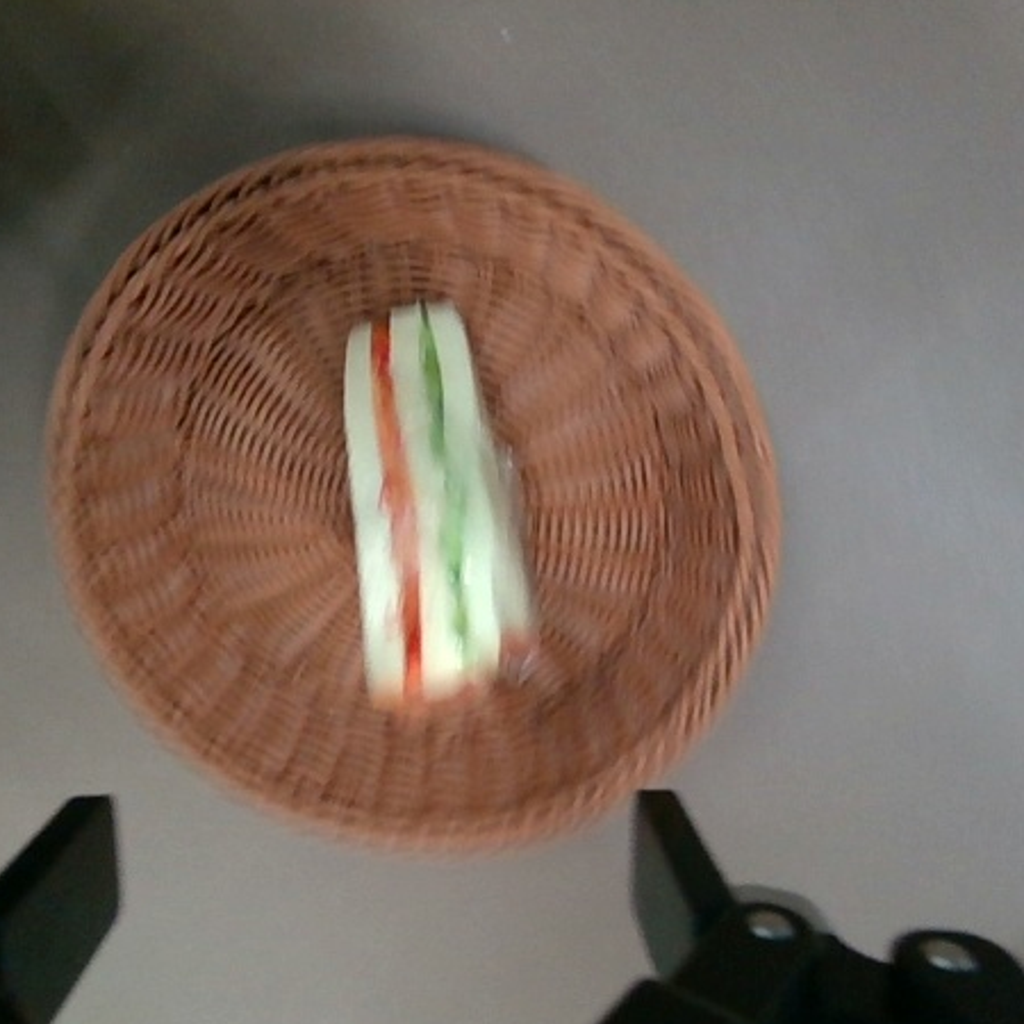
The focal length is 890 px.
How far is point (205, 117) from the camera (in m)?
0.36
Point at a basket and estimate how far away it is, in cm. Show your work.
Position in the image: (162, 408)
Endpoints: (126, 253), (700, 730)
Size in the image = sqrt((700 - 126)^2 + (730 - 253)^2) = 746 px
True size: about 29.0 cm
Distance from the camera = focal length * true size / size in the image = 890 * 29.0 / 746 = 34.6 cm
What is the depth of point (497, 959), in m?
0.47
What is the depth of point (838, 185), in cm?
34.1
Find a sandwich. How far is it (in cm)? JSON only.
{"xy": [428, 513], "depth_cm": 32.0}
